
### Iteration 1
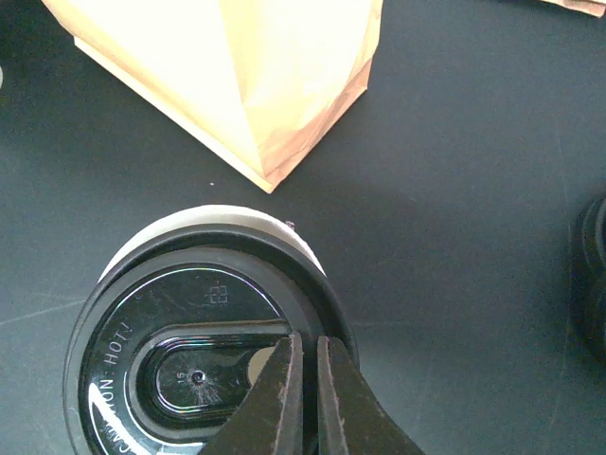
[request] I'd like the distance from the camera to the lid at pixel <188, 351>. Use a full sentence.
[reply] The camera is separated from the lid at pixel <188, 351> by 9.9 centimetres.
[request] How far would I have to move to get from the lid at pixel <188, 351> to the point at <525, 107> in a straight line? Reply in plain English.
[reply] Straight-line distance, the lid at pixel <188, 351> to the point at <525, 107>: 27.5 centimetres.
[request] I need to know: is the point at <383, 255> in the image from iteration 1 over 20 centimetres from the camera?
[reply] Yep.
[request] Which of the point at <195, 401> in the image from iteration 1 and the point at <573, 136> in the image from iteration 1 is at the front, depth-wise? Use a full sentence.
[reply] In the comparison between the point at <195, 401> in the image from iteration 1 and the point at <573, 136> in the image from iteration 1, the closer to the camera is the point at <195, 401> in the image from iteration 1.

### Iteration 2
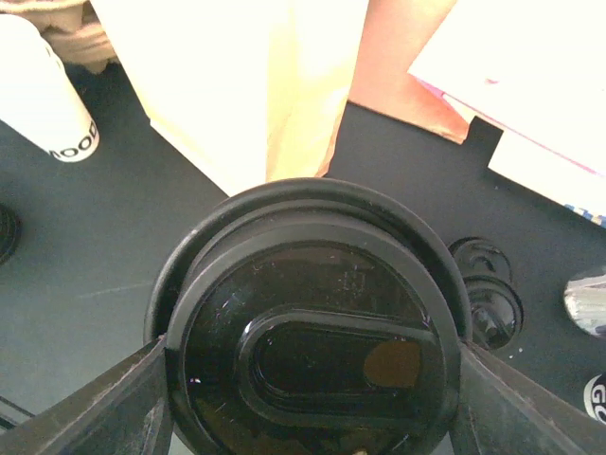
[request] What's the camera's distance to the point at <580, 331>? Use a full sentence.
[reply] Seen from the camera, the point at <580, 331> lies at a depth of 40.8 centimetres.

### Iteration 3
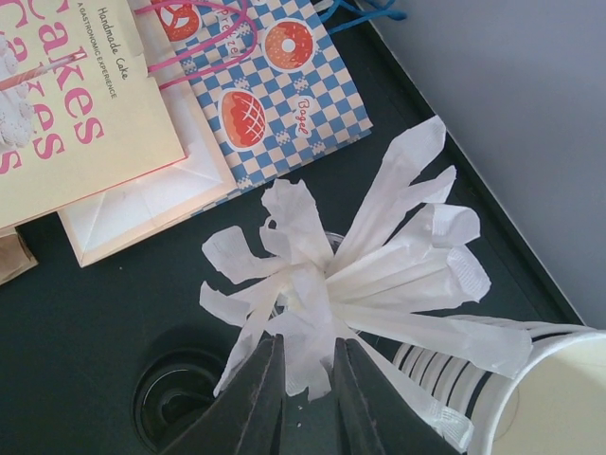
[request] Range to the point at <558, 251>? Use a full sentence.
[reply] The range from the camera to the point at <558, 251> is 34.4 centimetres.
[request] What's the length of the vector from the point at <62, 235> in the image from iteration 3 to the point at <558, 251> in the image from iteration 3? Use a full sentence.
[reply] The point at <558, 251> in the image from iteration 3 lies at a distance from the point at <62, 235> in the image from iteration 3 of about 45.4 centimetres.
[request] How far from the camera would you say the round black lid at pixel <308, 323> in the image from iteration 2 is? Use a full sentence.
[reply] The z-distance from the camera to the round black lid at pixel <308, 323> in the image from iteration 2 is 8.8 centimetres.
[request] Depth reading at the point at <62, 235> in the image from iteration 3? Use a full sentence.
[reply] The point at <62, 235> in the image from iteration 3 appears at a camera distance of 32.6 centimetres.
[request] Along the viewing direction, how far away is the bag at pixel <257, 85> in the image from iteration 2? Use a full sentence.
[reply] From the lens, the bag at pixel <257, 85> in the image from iteration 2 is about 23.2 centimetres away.
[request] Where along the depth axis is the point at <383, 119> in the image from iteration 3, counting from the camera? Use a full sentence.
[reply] Relative to the camera, the point at <383, 119> in the image from iteration 3 sits at a depth of 34.7 centimetres.
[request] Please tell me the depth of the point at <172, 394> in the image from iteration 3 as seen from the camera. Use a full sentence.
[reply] Relative to the camera, the point at <172, 394> in the image from iteration 3 sits at a depth of 28.0 centimetres.
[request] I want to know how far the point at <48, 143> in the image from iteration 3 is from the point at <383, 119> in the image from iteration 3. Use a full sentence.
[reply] Measured point to point, the point at <48, 143> in the image from iteration 3 and the point at <383, 119> in the image from iteration 3 are 28.5 centimetres apart.
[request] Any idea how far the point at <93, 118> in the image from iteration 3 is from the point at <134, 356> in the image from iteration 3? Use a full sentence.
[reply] Measured point to point, the point at <93, 118> in the image from iteration 3 and the point at <134, 356> in the image from iteration 3 are 19.9 centimetres apart.
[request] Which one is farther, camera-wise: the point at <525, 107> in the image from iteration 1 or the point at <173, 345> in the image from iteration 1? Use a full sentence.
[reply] As for the point at <525, 107> in the image from iteration 1 and the point at <173, 345> in the image from iteration 1, the farther away is the point at <525, 107> in the image from iteration 1.
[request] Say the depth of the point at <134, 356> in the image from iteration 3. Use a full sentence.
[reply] The camera sees the point at <134, 356> in the image from iteration 3 at a depth of 31.3 centimetres.
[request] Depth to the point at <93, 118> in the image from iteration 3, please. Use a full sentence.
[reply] The range from the camera to the point at <93, 118> in the image from iteration 3 is 28.9 centimetres.
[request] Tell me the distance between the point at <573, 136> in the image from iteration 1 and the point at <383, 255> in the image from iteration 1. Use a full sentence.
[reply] The point at <573, 136> in the image from iteration 1 and the point at <383, 255> in the image from iteration 1 sit about 15.6 centimetres from each other.
